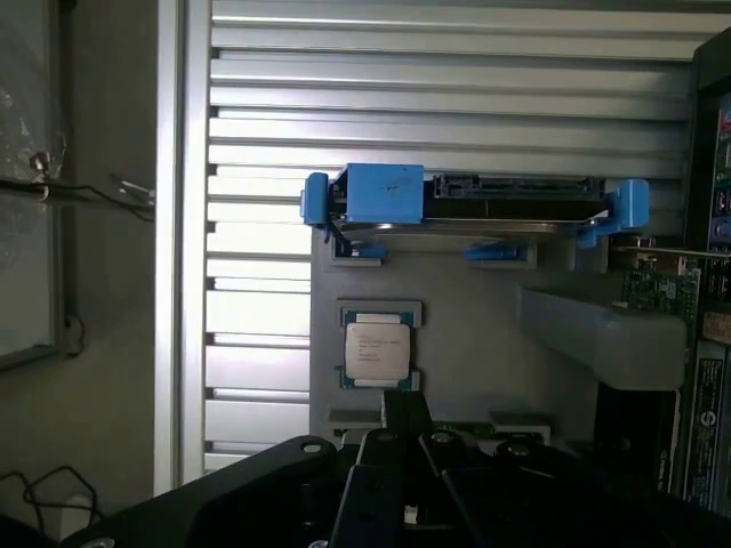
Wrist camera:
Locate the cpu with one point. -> [379, 351]
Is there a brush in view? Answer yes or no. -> No.
